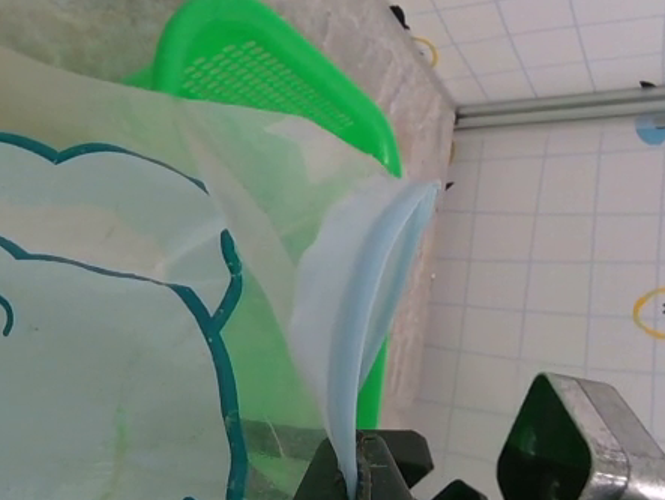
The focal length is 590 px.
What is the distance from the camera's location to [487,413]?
806 millimetres

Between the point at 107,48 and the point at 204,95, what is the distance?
6.8 cm

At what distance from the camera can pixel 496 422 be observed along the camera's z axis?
0.796 metres

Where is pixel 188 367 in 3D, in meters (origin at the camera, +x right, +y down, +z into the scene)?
(-0.060, 0.049, 0.244)

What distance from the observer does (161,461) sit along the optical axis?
22.8cm

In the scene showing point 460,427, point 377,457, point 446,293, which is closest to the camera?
point 377,457

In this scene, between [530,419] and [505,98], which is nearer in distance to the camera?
[530,419]

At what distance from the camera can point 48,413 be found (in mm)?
227

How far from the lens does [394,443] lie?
0.682ft

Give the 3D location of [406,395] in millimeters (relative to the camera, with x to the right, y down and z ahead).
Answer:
(95, 188, 757)

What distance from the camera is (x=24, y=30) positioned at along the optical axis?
32.4cm

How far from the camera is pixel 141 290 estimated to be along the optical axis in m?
0.251

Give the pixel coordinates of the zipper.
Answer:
(361, 307)

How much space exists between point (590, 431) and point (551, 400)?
17 mm

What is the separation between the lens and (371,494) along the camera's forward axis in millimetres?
71

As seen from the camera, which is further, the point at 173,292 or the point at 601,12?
the point at 601,12

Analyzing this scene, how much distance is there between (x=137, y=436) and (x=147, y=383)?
2.1 cm

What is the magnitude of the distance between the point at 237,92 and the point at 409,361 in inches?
18.26
